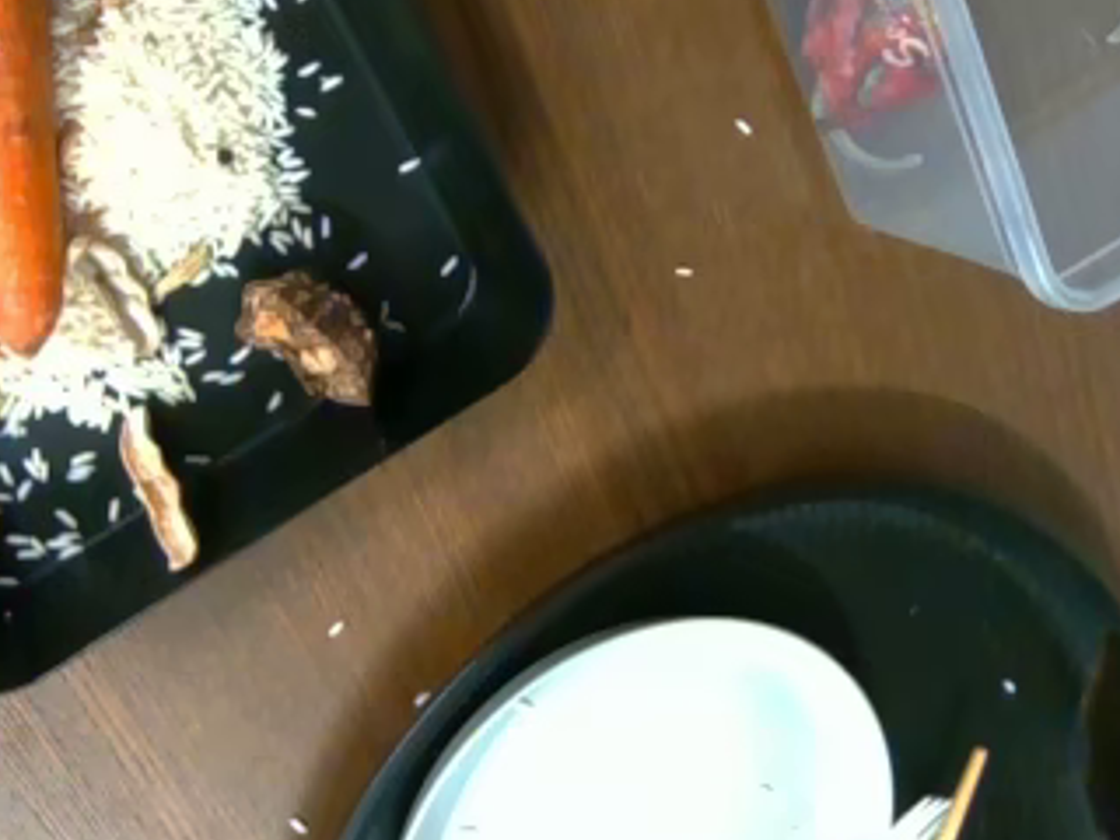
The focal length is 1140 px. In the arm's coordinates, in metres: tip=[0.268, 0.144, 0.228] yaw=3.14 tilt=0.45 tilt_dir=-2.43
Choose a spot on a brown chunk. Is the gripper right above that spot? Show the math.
Brown chunk: pixel (306, 327)
Going straight down, the gripper lands at: (241, 283)
Error right in the picture ≈ 0.015 m
Error up in the picture ≈ -0.011 m
Picture right, in the arm's axes = (cos(yaw), sin(yaw)) = (cos(3.14), sin(3.14)) = (-1.000, 0.002)
Picture up, in the arm's axes = (-sin(yaw), cos(yaw)) = (-0.002, -1.000)
Move = error right × picture right + error up × picture up = 0.015 × (-1.000, 0.002) + (-0.011) × (-0.002, -1.000) = (-0.015, 0.011) m
Target = tip + move = (0.268, 0.144) + (-0.015, 0.011) = (0.253, 0.155) m
Distance to move = √((-0.015)² + 0.011²) = 0.019 m
Lined up (within 0.02 m)? 0.019 < 0.02, so yes
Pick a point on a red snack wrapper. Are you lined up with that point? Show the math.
Red snack wrapper: pixel (866, 47)
Going straight down, the gripper lands at: (241, 283)
Error right in the picture ≈ 0.166 m
Error up in the picture ≈ 0.065 m
Picture right, in the arm's axes = (cos(yaw), sin(yaw)) = (cos(3.14), sin(3.14)) = (-1.000, 0.002)
Picture up, in the arm's axes = (-sin(yaw), cos(yaw)) = (-0.002, -1.000)
Move = error right × picture right + error up × picture up = 0.166 × (-1.000, 0.002) + 0.065 × (-0.002, -1.000) = (-0.166, -0.065) m
Target = tip + move = (0.268, 0.144) + (-0.166, -0.065) = (0.102, 0.079) m
Distance to move = √((-0.166)² + (-0.065)²) = 0.178 m
Lined up (within 0.02 m)? 0.178 ≥ 0.02, so no
